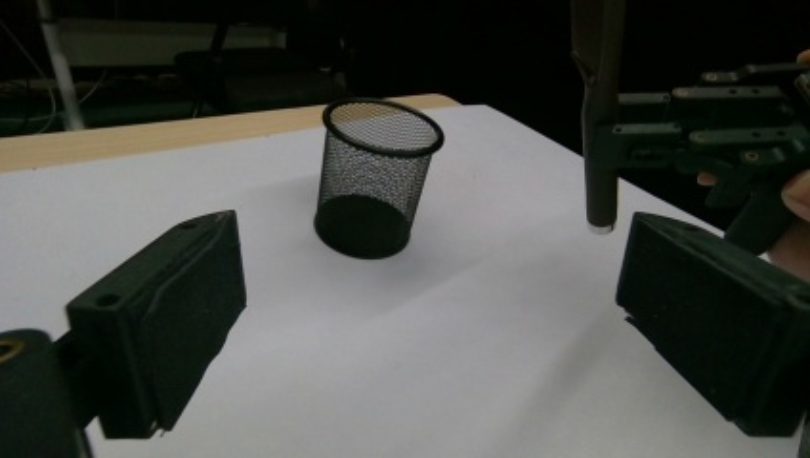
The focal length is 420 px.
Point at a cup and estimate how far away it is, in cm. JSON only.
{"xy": [369, 199], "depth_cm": 29.8}
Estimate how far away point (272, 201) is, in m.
0.365
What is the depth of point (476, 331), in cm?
29.7
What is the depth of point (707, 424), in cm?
27.5
